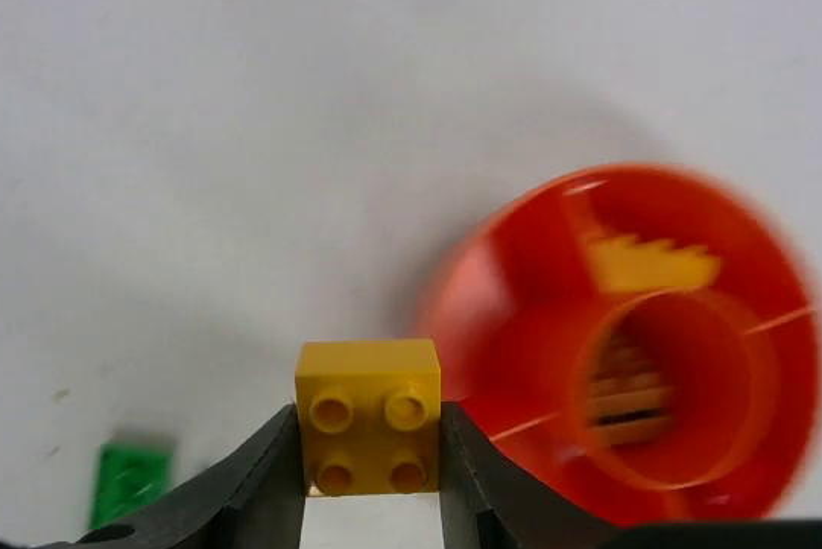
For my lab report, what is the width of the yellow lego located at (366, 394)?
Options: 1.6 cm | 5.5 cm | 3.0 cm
3.0 cm

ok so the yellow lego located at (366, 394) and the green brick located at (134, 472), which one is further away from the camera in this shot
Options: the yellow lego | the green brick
the green brick

